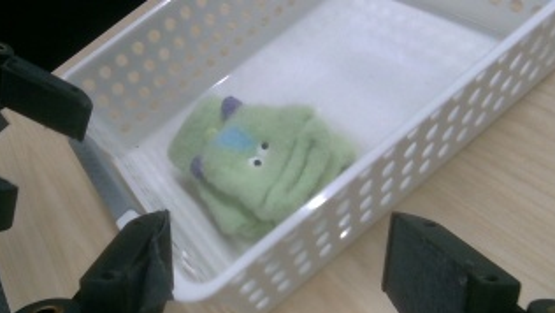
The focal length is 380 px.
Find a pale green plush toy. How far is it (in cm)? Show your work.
Position in the image: (260, 153)
Edges: (200, 196), (305, 108)
Size in pixels = sqrt((305 - 200)^2 + (196 - 108)^2) = 137 px
Physical size ≈ 8.6 cm
Depth = focal length * physical size / size in pixels = 380 * 8.6 / 137 = 23.9 cm
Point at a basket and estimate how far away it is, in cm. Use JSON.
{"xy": [410, 69], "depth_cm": 28.0}
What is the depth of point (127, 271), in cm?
6.8
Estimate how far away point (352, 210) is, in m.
0.193
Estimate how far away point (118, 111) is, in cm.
30.5
